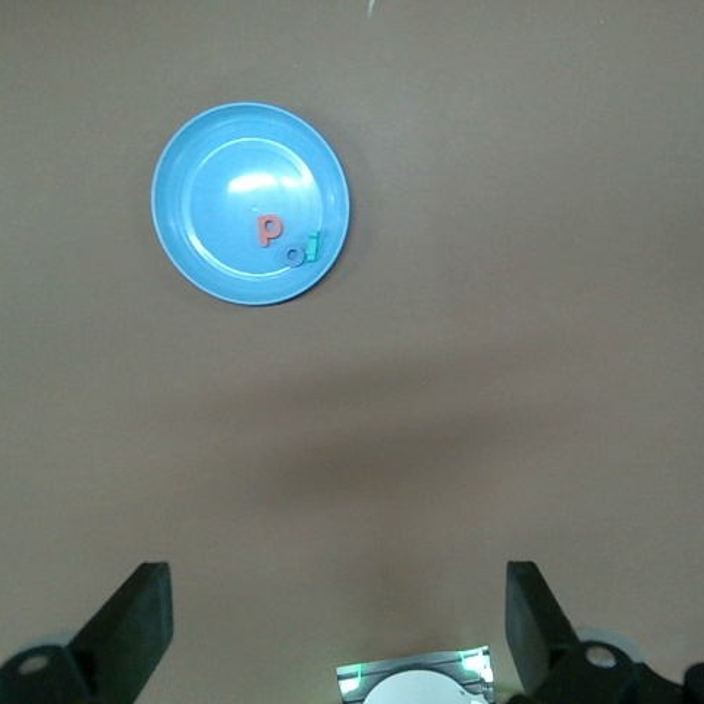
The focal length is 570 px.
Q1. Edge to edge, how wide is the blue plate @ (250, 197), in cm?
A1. Around 19.8 cm, I'd say.

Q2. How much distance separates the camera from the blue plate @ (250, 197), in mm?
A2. Looks like 587 mm.

